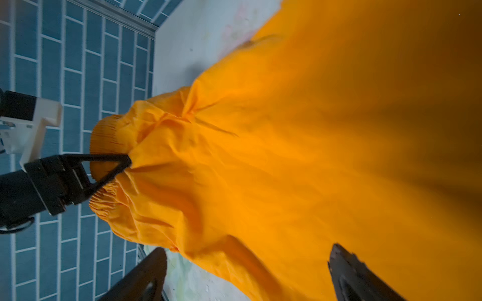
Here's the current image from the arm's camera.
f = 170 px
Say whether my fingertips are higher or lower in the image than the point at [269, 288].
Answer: higher
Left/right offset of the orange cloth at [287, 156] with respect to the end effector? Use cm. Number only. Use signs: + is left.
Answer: -4.7
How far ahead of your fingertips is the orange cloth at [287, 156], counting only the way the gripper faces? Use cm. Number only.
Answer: 9.5
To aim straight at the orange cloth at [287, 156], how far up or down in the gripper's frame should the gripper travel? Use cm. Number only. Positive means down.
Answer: -0.7
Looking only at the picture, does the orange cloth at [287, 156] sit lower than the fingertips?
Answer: no
